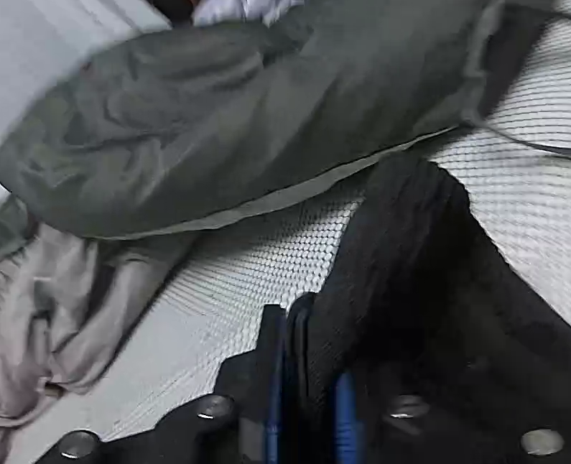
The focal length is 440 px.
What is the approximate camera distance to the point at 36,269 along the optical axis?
681mm

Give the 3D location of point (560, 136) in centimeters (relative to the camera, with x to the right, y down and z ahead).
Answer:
(23.7, -7.9, 31.8)

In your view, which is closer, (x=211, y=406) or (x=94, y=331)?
(x=211, y=406)

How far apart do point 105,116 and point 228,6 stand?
50.1cm

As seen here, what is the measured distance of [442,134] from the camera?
1.450ft

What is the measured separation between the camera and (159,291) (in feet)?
2.364

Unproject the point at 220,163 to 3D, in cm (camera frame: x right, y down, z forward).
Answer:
(-6.8, -7.1, 44.9)

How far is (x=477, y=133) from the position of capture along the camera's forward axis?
0.401 metres

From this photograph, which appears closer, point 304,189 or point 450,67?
point 450,67

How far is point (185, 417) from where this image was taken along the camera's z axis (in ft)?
0.257

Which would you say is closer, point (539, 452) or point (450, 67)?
point (539, 452)

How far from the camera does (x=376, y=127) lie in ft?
1.322

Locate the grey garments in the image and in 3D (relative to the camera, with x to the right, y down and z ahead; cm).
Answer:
(273,107), at (-1.2, -12.1, 41.6)

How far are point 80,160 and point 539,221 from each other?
1.912ft

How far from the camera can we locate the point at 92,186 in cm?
55.2

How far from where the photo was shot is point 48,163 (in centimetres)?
64.0

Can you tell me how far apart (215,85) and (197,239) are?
0.871 ft

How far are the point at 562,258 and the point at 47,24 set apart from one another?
193.2 centimetres
